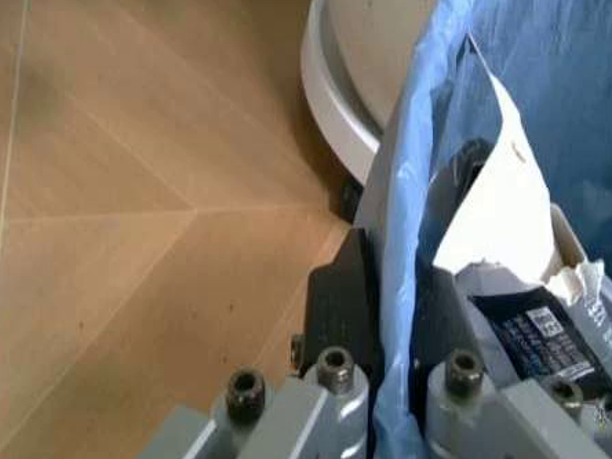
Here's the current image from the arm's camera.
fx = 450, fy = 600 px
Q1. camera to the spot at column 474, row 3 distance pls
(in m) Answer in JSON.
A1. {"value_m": 0.131}

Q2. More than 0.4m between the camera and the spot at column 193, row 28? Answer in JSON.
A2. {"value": true}

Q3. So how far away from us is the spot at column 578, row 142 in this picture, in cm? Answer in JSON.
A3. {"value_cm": 19.1}

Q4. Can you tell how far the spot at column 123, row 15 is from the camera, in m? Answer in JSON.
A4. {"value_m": 0.660}

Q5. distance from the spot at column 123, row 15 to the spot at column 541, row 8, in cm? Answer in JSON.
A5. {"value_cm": 63.2}

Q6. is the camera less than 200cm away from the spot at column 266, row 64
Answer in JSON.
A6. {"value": true}

